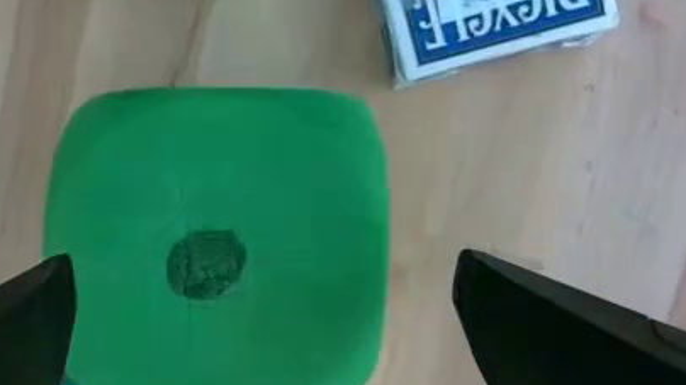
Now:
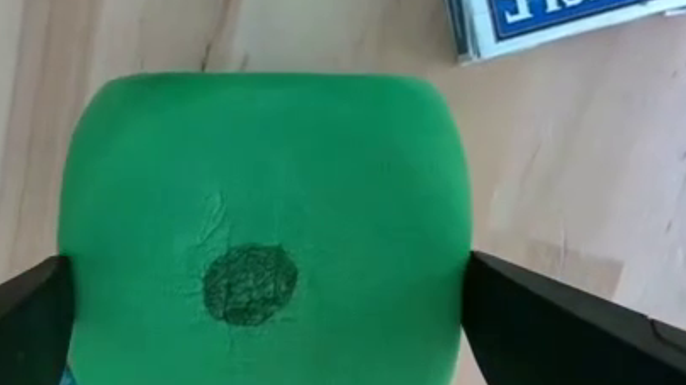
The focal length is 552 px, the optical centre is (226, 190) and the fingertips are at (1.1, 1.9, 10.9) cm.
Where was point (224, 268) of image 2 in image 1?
[184, 250]
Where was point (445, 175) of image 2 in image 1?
[370, 171]
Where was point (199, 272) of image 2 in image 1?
[162, 253]
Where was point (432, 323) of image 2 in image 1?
[362, 295]
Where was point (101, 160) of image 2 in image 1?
[80, 162]
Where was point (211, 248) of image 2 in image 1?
[172, 233]
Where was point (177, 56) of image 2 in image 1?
[149, 78]
